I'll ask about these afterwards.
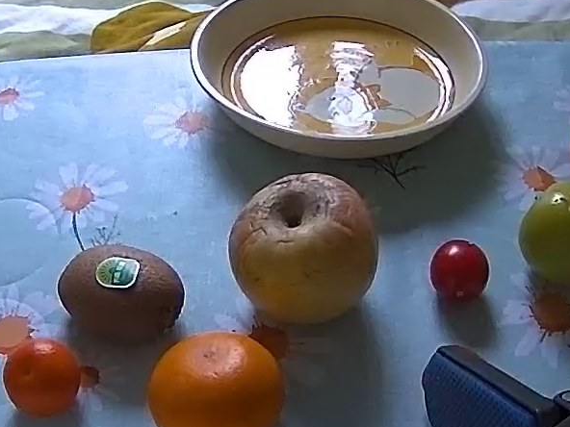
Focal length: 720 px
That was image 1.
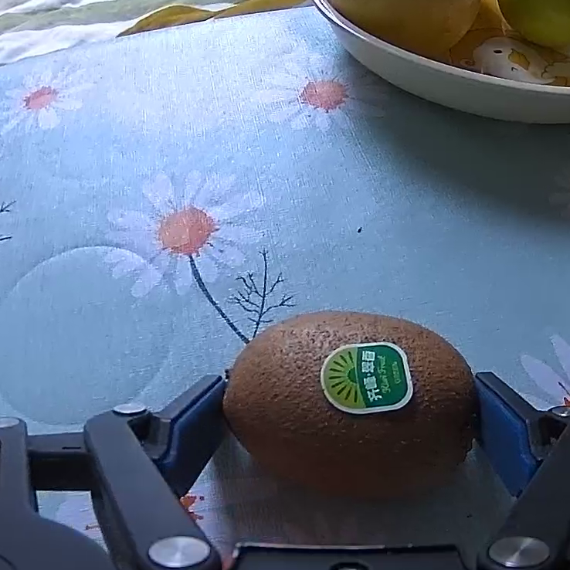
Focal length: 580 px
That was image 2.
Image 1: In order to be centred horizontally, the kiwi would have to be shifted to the right.
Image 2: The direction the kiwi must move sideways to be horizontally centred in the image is left.
